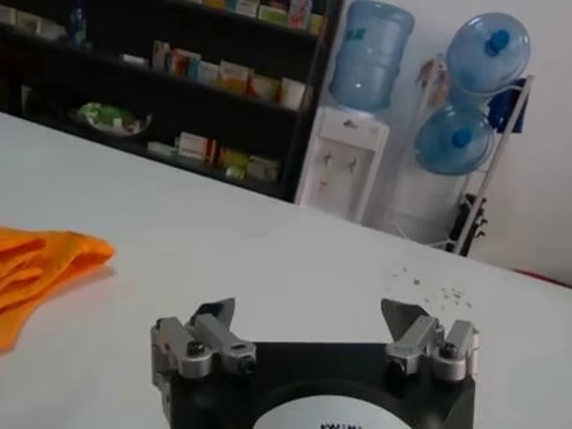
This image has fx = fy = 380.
- the spot at pixel column 482, row 223 z-depth: 1.74 meters.
- the spot at pixel column 162, row 178 camera distance: 0.65 meters.
- farther from lens, the spot at pixel column 87, row 297 or the spot at pixel column 499, row 119: The spot at pixel column 499, row 119.
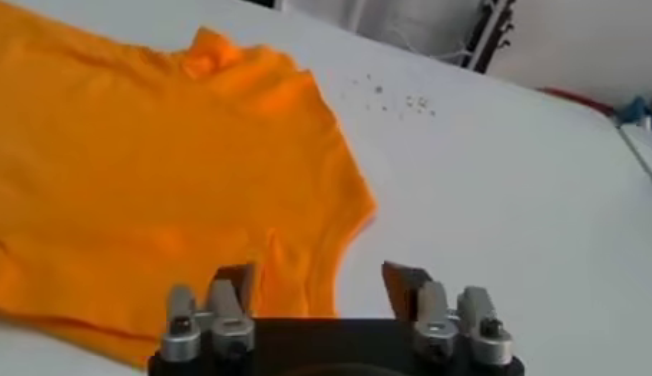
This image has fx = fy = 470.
- the spot at pixel column 315, row 233 z-depth: 0.36 meters.
- the shirt at column 76, row 168 camera distance: 0.34 meters.
- farther from lens, the spot at pixel column 19, row 223 or the spot at pixel column 571, row 230: The spot at pixel column 571, row 230.
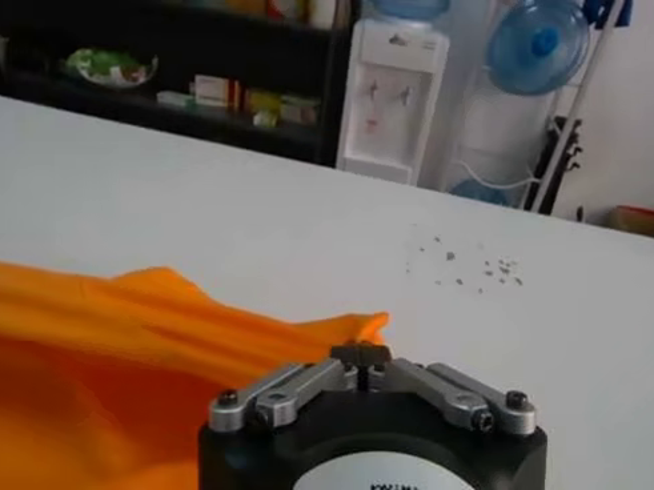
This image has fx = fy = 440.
- the fabric at column 65, row 360 z-depth: 0.28 meters.
- the spot at pixel column 159, row 454 camera distance: 0.24 meters.
- farther from lens, the spot at pixel column 92, row 241 or the spot at pixel column 191, row 428: The spot at pixel column 92, row 241.
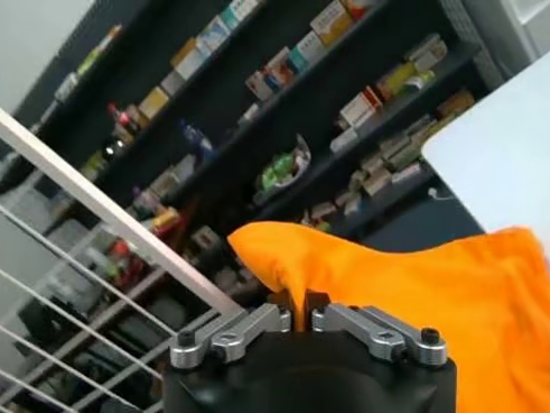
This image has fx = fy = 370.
- the spot at pixel column 435, row 60 z-depth: 1.61 meters.
- the spot at pixel column 306, row 25 camera distance: 1.65 meters.
- farther from lens, the spot at pixel column 70, row 218 or the spot at pixel column 164, row 56: The spot at pixel column 70, row 218.
